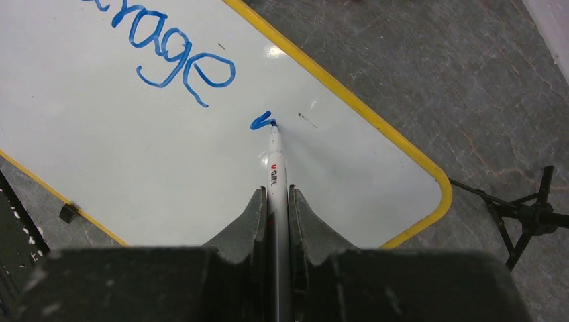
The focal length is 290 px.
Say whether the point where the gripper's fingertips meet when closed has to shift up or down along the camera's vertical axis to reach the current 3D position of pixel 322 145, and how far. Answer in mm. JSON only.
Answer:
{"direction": "up", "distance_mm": 27}

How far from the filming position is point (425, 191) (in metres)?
0.177

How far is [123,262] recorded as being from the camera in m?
0.033

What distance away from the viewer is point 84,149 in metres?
0.259

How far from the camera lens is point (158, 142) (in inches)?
8.89

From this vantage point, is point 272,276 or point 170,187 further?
point 170,187

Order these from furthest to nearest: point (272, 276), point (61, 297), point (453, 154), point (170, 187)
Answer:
point (453, 154) > point (170, 187) > point (272, 276) > point (61, 297)

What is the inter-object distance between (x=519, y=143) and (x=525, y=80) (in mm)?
91

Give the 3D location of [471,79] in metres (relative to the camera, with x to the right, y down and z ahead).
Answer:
(0.260, -0.114, 0.398)

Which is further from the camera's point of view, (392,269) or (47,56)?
(47,56)

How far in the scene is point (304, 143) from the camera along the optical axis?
187 millimetres

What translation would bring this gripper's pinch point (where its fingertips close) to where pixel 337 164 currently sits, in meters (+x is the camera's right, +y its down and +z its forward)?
(0.037, -0.015, 0.037)

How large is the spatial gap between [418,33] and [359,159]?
0.304m

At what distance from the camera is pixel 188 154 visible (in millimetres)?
222

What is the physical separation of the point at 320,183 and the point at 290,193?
63mm

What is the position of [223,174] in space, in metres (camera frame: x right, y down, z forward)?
(-0.046, 0.009, 0.220)

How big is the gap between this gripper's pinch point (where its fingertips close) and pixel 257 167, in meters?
0.062

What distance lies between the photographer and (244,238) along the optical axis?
0.084m

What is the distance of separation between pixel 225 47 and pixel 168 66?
45 millimetres

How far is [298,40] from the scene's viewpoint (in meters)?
0.371

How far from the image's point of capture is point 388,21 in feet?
1.269

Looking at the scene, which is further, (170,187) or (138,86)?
(170,187)

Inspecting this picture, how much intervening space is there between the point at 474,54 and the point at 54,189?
1.791 ft

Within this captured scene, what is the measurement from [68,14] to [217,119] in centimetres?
12.4

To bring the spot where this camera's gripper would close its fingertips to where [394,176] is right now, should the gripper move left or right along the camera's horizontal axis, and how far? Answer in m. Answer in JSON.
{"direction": "right", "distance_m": 0.070}

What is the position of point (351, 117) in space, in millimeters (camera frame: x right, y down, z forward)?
(40, -26, 171)

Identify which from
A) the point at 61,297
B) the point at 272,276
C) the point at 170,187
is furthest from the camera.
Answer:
the point at 170,187
